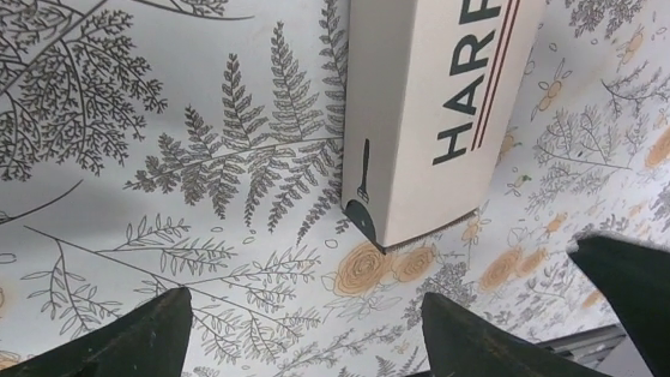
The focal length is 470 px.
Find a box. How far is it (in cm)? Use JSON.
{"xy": [442, 30], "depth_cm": 13.5}
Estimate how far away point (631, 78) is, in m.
0.276
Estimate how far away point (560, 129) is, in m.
0.271
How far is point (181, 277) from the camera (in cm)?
19.0
